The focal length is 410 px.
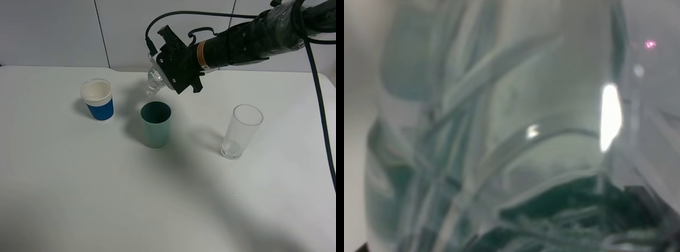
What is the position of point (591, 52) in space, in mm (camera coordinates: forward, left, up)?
(282, -54, 50)

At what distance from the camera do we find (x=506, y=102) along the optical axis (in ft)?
0.821

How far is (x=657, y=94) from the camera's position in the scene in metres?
0.288

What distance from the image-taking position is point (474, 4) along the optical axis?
0.249 m

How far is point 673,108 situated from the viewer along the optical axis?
288 mm

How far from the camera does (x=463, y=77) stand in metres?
0.245

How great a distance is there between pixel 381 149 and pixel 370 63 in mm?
42

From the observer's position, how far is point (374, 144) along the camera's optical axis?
0.679 feet

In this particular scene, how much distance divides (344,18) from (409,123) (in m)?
0.061

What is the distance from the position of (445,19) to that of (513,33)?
4.7 centimetres

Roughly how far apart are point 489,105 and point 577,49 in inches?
3.06

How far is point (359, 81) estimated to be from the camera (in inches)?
7.78

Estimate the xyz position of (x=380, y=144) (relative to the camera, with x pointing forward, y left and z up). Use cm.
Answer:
(20.8, 6.5, -0.9)

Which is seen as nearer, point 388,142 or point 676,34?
point 388,142

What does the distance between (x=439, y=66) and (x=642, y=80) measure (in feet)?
0.465

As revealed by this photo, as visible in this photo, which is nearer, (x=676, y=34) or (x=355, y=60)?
(x=355, y=60)

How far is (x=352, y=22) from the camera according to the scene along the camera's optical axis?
0.187 m

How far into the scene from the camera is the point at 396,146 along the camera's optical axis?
21.1cm

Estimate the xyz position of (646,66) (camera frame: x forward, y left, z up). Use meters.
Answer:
(0.291, -0.095, 0.042)

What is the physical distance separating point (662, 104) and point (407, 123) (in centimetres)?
17.3
